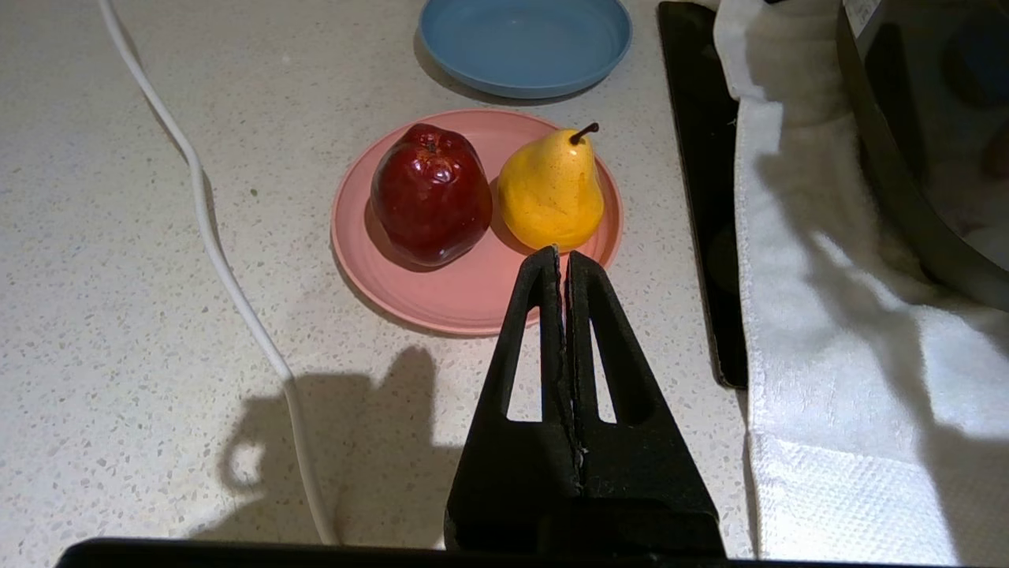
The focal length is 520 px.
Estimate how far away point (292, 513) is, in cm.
26.9
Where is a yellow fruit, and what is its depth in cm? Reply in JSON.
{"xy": [548, 182], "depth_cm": 30.7}
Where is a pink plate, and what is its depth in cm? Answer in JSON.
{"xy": [450, 298], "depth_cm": 33.6}
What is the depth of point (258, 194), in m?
0.385
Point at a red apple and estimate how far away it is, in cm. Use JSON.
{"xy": [432, 206], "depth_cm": 29.1}
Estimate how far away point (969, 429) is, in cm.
29.8
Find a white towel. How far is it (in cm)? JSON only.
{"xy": [877, 352], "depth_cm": 32.1}
